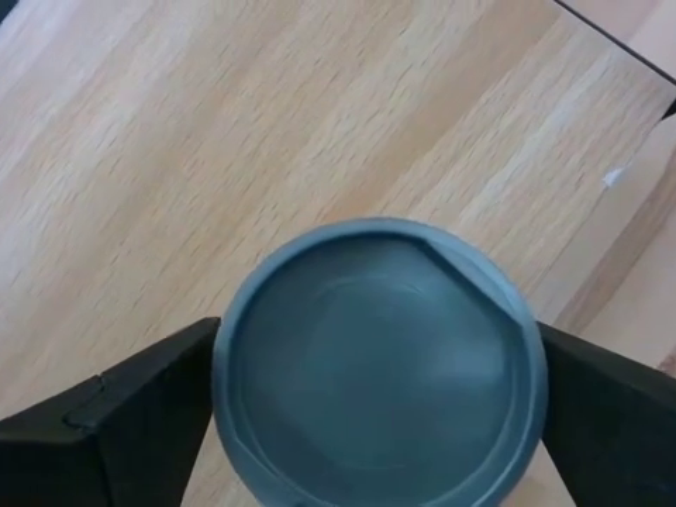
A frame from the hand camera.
Operator: Which one's nearer, pixel [590, 413] or pixel [158, 51]?
Robot: pixel [590, 413]
Operator: How far is pixel [597, 479] from pixel [409, 59]? Give it in millimetres. A rough figure will do.
Robot: 127
Operator: How much distance lies between pixel [189, 445] and pixel [590, 413], point to point? Give it in millimetres. A rough figure will do.
Robot: 73
Operator: So how far away from us is pixel [168, 368] in this picture? Give it in millimetres. A rough figure will do.
Robot: 76
Operator: How far does pixel [168, 368] sit from pixel [158, 51]? Give it in millimetres. A rough figure will do.
Robot: 119
Operator: Depth-wise, which is further back, pixel [597, 479] or pixel [409, 59]?
Robot: pixel [409, 59]
Operator: depth from camera for pixel [189, 445]
Give it in millimetres. A rough figure will do.
Robot: 85
Operator: Estimate the camera's range to pixel [366, 335]. Give it in millimetres. A rough figure will do.
Robot: 94
